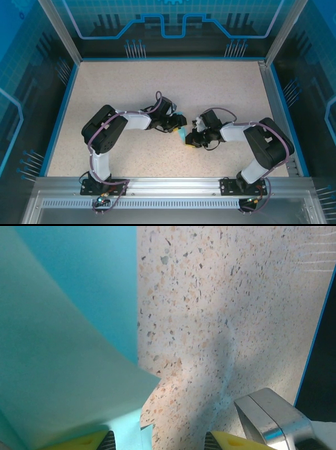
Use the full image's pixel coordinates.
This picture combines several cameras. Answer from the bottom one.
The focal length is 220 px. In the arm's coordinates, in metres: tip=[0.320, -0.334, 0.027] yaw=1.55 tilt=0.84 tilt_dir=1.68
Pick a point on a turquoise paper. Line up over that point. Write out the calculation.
Turquoise paper: at (60, 338)
Where the gripper would land: (131, 422)
Offset right in the picture ≈ -0.026 m
Offset up in the picture ≈ 0.047 m
Picture right, in the arm's axes = (cos(yaw), sin(yaw)) = (cos(1.55), sin(1.55)) = (0.021, 1.000)
Picture up, in the arm's axes = (-sin(yaw), cos(yaw)) = (-1.000, 0.021)
Move = offset right × picture right + offset up × picture up = -0.026 × (0.021, 1.000) + 0.047 × (-1.000, 0.021) = (-0.048, -0.025) m
Goal = tip + move = (0.320, -0.334) + (-0.048, -0.025) = (0.272, -0.359) m
Distance to move = √((-0.048)² + (-0.025)²) = 0.054 m
Lined up already (within 0.02 m)? 0.054 ≥ 0.02, so no
